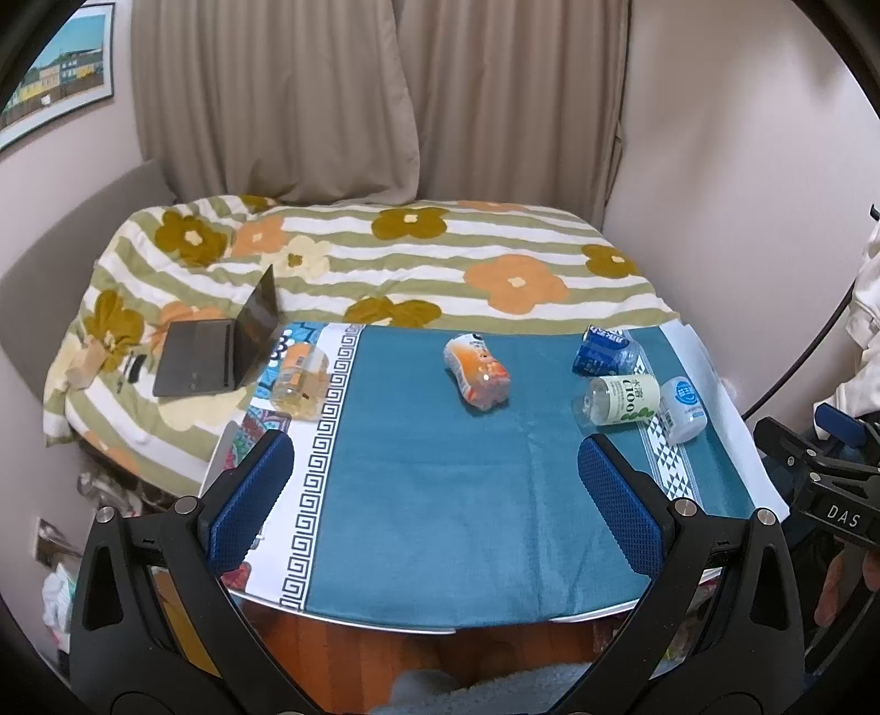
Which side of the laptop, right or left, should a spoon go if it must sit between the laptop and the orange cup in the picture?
Right.
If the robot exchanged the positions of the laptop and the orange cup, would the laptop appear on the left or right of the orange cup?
Right.
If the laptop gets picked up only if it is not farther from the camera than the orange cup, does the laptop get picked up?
No.
